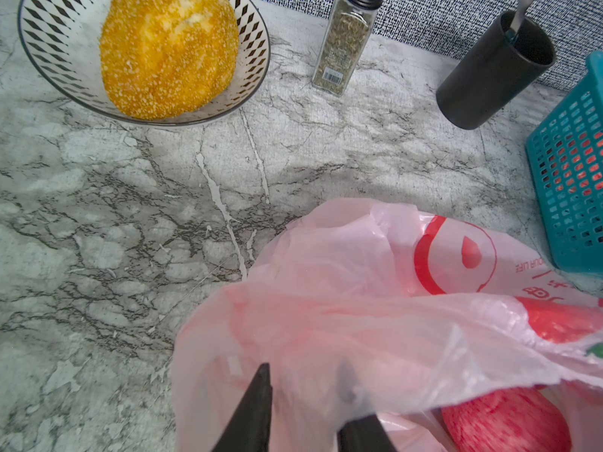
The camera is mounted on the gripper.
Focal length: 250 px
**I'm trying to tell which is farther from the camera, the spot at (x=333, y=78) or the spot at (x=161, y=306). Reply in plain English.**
That would be the spot at (x=333, y=78).

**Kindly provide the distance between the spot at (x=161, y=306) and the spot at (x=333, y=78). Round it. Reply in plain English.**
Estimated: 0.28 m.

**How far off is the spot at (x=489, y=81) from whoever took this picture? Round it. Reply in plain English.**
It's 0.30 m away.

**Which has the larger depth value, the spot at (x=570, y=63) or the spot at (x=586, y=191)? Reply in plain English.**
It would be the spot at (x=570, y=63).

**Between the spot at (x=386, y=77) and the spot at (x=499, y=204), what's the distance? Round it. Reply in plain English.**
That's roughly 0.21 m.

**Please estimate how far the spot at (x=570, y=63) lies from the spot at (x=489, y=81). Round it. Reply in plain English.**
~0.32 m

